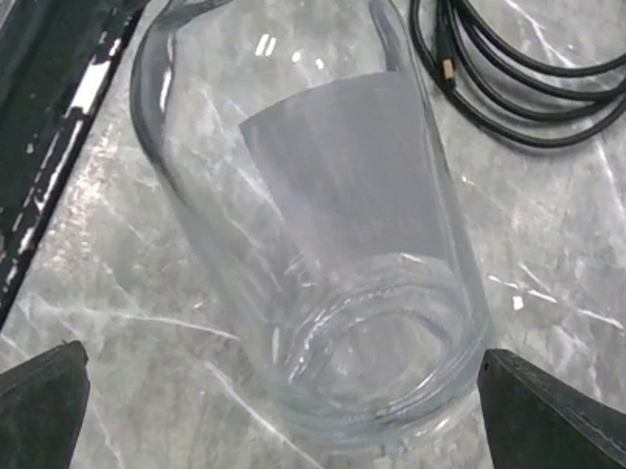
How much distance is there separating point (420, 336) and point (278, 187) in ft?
0.224

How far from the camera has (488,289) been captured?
0.376m

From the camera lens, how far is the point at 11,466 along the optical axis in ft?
0.364

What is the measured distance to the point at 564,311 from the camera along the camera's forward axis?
0.379 m

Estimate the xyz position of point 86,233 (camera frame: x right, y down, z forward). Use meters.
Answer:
(-0.121, 0.000, 0.357)

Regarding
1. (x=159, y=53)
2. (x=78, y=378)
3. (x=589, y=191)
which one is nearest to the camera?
(x=78, y=378)

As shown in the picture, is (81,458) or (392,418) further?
(81,458)

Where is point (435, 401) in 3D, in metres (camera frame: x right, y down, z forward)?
(0.041, 0.056, 0.224)

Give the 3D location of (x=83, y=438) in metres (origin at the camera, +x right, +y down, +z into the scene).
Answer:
(-0.116, 0.103, 0.331)

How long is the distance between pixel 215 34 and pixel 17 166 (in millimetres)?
217

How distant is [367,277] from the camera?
0.209 metres

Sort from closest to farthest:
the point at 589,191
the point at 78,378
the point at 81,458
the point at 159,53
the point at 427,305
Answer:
the point at 78,378 < the point at 159,53 < the point at 427,305 < the point at 81,458 < the point at 589,191

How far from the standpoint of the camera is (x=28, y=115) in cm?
36.8

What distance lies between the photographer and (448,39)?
0.403 m

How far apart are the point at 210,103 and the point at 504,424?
115mm

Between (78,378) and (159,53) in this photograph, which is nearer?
(78,378)

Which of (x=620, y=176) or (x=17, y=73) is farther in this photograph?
(x=620, y=176)

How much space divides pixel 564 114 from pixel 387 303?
24.3 cm

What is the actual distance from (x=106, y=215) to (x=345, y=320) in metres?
0.196

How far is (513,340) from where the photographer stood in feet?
1.216

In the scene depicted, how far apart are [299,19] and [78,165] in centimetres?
21.0

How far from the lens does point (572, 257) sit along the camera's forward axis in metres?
0.388

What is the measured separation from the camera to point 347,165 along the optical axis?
200 millimetres
